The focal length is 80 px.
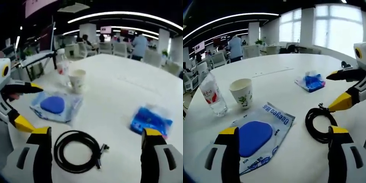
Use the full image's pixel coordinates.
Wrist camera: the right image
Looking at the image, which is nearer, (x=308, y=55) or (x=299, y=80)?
(x=299, y=80)

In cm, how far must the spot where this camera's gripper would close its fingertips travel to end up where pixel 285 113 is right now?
8.8

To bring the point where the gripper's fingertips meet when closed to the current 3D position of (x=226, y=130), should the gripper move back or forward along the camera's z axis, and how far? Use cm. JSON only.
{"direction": "back", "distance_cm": 3.7}

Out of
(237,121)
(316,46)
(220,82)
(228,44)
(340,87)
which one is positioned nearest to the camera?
(237,121)

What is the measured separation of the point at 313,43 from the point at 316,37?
0.269m

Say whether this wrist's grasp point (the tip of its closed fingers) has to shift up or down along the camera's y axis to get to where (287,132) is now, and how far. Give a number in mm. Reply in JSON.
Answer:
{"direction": "down", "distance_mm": 48}

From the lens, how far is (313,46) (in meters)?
2.255

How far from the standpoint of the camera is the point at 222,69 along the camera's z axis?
0.684m

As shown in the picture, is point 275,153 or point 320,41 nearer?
point 275,153

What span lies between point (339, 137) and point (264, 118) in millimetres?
186

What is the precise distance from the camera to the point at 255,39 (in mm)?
4840

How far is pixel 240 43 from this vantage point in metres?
2.019

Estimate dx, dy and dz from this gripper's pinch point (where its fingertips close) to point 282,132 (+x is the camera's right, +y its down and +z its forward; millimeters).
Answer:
(11, 44, 54)

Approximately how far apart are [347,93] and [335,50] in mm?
2496

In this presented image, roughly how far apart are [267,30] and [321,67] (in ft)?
19.461

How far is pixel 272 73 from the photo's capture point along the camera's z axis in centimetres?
48.3

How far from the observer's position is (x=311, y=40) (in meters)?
2.232

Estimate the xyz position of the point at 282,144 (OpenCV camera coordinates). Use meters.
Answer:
(0.016, 0.123, 0.157)

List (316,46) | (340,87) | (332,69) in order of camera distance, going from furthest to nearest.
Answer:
(316,46)
(332,69)
(340,87)

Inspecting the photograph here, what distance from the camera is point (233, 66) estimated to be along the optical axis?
695 millimetres

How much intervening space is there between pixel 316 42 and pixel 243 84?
113.62 inches

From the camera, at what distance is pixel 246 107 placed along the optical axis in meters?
0.249

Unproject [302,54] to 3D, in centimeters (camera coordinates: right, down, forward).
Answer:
(44.4, -62.6, 117.6)

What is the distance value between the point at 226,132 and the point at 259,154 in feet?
0.339

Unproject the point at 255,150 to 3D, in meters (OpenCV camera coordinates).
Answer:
(-0.045, 0.129, 0.139)

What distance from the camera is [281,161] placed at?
0.124 m

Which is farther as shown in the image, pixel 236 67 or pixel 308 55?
pixel 308 55
